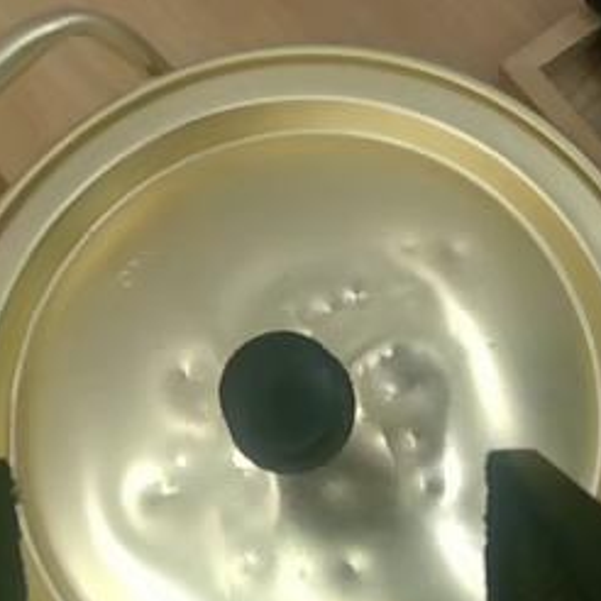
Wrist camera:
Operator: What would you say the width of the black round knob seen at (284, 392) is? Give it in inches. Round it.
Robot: 1 inch
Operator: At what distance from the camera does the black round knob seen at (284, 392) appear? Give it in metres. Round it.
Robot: 0.19 metres
